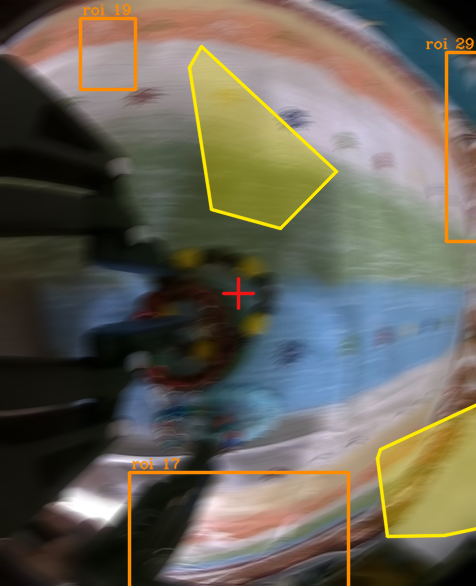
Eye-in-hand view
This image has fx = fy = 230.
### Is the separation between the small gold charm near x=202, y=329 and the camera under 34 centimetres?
yep

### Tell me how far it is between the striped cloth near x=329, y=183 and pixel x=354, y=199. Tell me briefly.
Somewhere around 3.1 centimetres.

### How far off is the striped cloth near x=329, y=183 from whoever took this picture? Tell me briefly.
The striped cloth near x=329, y=183 sits about 15.2 centimetres away.

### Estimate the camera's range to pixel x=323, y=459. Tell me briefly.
The depth is 19.9 centimetres.

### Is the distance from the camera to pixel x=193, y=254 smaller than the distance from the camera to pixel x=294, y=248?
yep

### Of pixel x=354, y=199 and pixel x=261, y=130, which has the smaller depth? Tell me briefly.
Pixel x=261, y=130 is closest.

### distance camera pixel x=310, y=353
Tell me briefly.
Depth: 16.9 centimetres.

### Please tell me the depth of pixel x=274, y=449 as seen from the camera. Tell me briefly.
Approximately 17.5 centimetres.

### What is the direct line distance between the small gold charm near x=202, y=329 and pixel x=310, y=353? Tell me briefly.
Best guess: 9.0 centimetres.

